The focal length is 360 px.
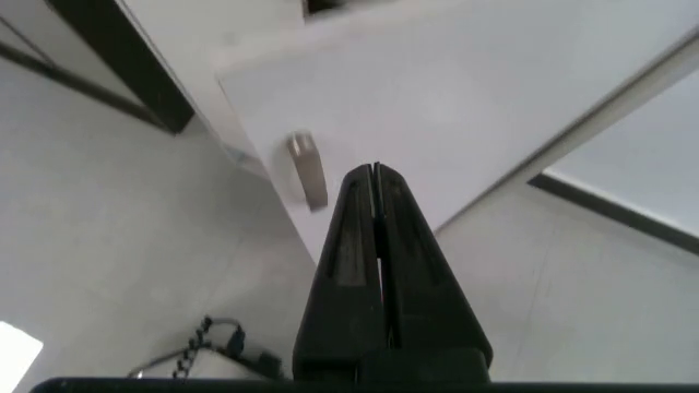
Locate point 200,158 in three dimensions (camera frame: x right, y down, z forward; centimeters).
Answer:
(-43.9, -11.0, 107.5)

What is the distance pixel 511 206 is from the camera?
0.98m

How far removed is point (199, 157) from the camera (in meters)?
1.08

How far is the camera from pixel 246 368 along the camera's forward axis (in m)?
0.85

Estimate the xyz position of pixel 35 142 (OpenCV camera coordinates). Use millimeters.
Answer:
(-992, -169, 1137)

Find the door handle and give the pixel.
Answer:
[309,169]

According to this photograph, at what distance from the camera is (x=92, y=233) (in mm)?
1029

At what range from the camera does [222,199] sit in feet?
3.40

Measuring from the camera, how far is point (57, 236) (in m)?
1.03

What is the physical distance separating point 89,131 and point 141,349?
69.8 cm

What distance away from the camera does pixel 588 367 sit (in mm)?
838

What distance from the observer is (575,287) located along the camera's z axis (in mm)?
902

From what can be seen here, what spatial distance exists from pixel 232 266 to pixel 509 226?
2.491 ft

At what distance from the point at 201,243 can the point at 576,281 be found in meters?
1.00

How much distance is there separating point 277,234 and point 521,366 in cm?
69.4
